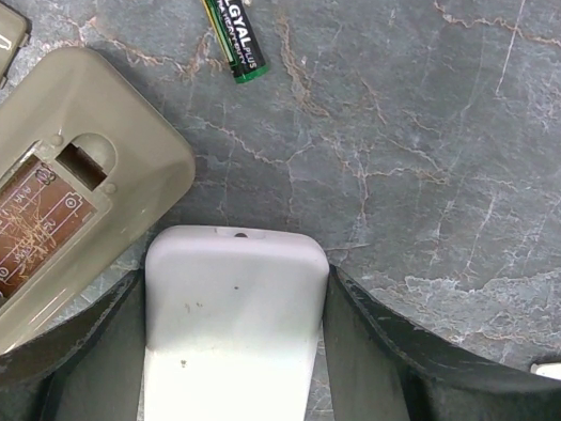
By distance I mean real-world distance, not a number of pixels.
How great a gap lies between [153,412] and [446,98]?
135 millimetres

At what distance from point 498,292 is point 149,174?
0.434 feet

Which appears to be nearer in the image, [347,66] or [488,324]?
[347,66]

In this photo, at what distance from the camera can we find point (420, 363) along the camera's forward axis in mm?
77

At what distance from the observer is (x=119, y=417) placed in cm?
10.0

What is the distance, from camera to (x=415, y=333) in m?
0.094

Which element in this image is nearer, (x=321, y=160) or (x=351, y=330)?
(x=351, y=330)

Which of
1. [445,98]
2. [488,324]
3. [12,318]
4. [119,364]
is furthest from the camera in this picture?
[488,324]

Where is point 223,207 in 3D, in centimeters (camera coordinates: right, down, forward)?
(-1.8, -0.1, 14.5)

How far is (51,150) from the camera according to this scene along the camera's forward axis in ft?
0.359

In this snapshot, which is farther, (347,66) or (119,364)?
(347,66)

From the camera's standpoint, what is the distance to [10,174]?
0.110 meters

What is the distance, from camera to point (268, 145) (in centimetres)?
14.1

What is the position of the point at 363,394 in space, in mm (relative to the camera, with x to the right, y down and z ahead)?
(17, 38, 95)

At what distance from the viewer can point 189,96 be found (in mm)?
132

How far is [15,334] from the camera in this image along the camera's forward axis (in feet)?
0.414

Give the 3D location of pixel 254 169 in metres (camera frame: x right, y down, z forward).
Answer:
(-0.008, -0.013, 0.143)

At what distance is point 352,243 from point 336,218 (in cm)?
1.1

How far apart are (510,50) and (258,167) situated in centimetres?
8.3

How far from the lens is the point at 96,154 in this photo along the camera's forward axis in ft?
0.368

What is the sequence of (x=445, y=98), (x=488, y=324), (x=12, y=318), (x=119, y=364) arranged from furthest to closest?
1. (x=488, y=324)
2. (x=445, y=98)
3. (x=12, y=318)
4. (x=119, y=364)

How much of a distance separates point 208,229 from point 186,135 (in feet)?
0.094

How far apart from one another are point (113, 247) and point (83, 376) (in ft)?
0.172
